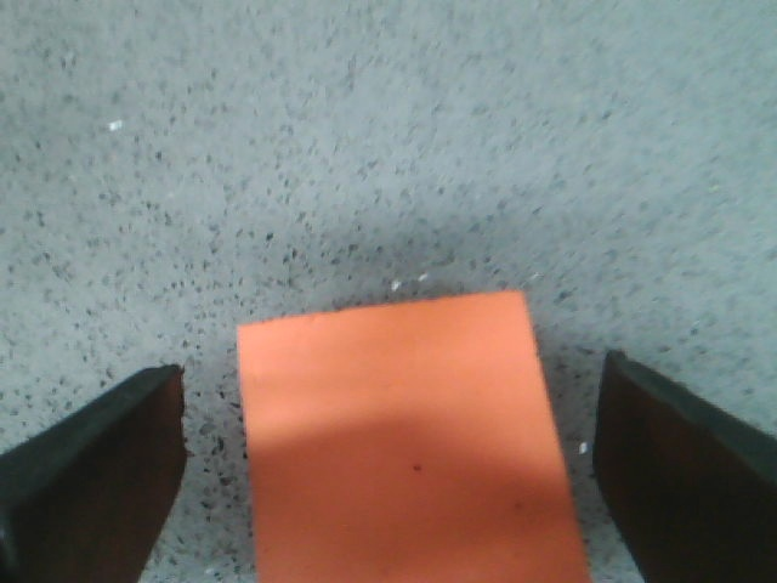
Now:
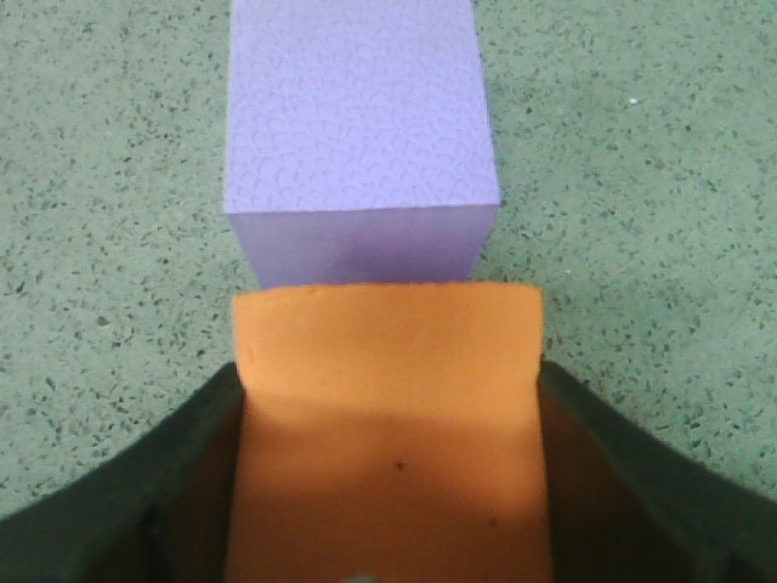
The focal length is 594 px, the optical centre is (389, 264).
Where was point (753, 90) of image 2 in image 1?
[245, 107]
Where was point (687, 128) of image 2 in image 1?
[161, 153]
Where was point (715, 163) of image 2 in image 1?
[182, 192]
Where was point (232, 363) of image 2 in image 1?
on the gripper
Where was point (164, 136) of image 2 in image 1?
out of view
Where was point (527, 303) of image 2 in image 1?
moved
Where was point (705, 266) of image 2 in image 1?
[140, 310]
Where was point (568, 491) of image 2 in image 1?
on the gripper
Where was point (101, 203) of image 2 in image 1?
out of view
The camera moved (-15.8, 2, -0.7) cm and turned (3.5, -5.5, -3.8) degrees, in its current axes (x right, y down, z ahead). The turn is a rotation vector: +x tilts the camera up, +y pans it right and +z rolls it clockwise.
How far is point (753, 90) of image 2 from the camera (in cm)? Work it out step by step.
In image 1: (245, 107)
Lens distortion: small
With the camera's turn undone = (245, 107) rotated by (-3.5, 5.5, 3.8) degrees = (315, 141)
Disparity in x = 315 - 753 = -438 px
Pixels from centre = 315 - 389 = -74 px
Depth = (focal length * move right - pixels from centre * move ahead) / disparity = (594 * (-15.8) - (-74) * (-0.7)) / (-438) = (-9385.2 - 51.8) / (-438) = -9437 / (-438) = 21.5 cm
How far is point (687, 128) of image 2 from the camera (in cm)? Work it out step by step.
In image 1: (161, 153)
Lens distortion: small
With the camera's turn undone = (161, 153) rotated by (-3.5, 5.5, 3.8) degrees = (232, 181)
Disparity in x = 232 - 687 = -455 px
Pixels from centre = 232 - 389 = -157 px
Depth = (focal length * move right - pixels from centre * move ahead) / disparity = (594 * (-15.8) - (-157) * (-0.7)) / (-455) = (-9385.2 - 109.9) / (-455) = -9495.1 / (-455) = 20.9 cm
